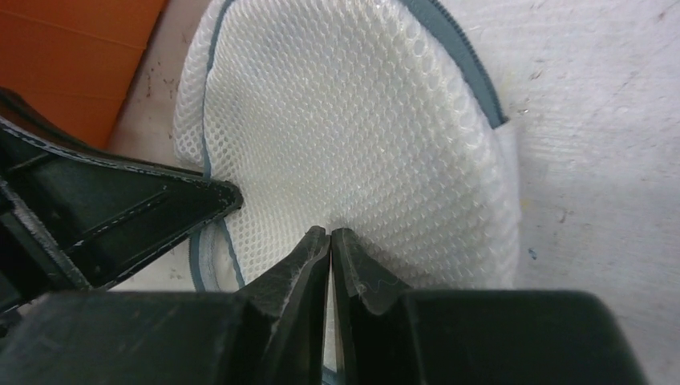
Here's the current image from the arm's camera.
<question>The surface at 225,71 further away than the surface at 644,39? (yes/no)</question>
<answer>Yes</answer>
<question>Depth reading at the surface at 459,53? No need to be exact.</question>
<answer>0.12 metres</answer>
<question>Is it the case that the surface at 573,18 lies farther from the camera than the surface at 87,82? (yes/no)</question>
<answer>No</answer>
